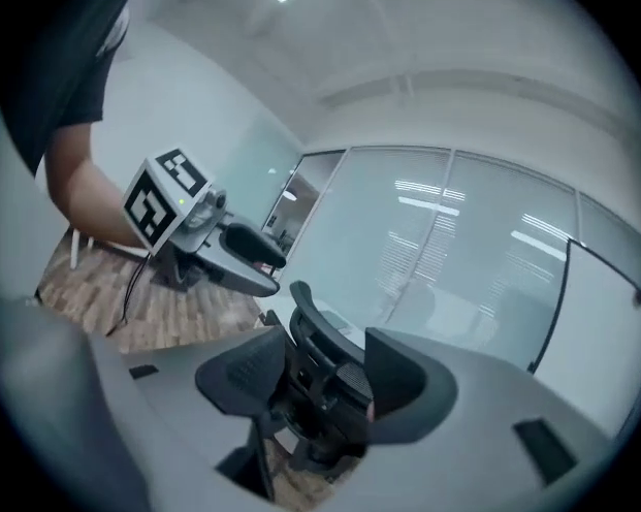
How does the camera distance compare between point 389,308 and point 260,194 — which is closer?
point 389,308

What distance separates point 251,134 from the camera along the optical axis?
165.6cm

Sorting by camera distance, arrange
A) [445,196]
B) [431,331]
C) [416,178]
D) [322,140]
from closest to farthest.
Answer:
1. [431,331]
2. [445,196]
3. [416,178]
4. [322,140]

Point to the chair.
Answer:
(313, 344)

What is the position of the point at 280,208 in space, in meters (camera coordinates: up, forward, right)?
(0.740, 2.315, -0.622)

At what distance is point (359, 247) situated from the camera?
3.944ft

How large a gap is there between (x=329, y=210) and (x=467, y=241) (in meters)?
1.166

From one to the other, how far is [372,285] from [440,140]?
1.376 meters

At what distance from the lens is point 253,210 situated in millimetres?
2088

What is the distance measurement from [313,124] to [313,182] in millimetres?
1174

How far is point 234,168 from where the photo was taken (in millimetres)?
1717

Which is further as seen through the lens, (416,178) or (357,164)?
(357,164)

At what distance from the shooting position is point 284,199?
2293 millimetres

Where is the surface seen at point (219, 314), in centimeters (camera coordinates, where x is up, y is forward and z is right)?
(-65.4, 152.0, -112.8)

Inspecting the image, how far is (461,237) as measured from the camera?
2.529 feet

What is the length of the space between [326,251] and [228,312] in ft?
4.522

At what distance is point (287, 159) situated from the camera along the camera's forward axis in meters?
2.097

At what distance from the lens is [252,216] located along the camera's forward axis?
2.112 metres
